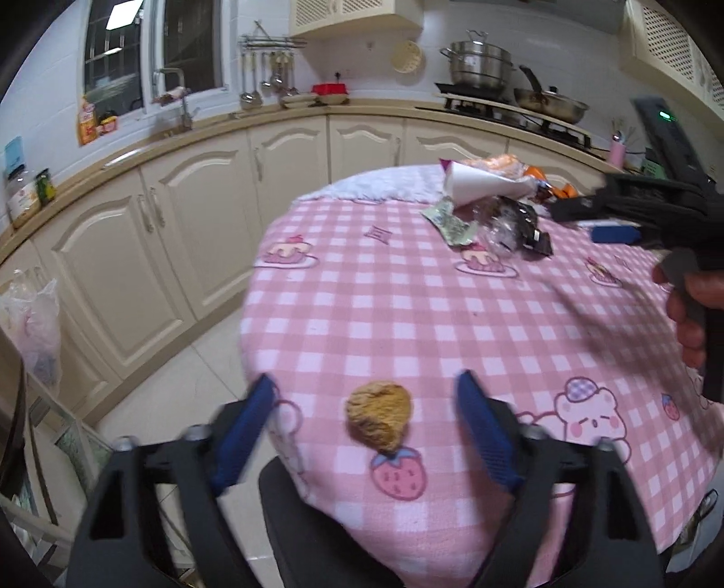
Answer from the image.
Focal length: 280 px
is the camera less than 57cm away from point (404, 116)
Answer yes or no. no
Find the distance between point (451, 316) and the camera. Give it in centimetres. Point (451, 316) sits about 16.4cm away.
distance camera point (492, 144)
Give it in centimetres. That's 77.3cm.
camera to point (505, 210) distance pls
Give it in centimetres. 23.5cm or so.
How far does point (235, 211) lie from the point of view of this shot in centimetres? Looks like 95.2cm.
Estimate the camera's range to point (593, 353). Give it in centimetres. Somewhere near 13.7cm.
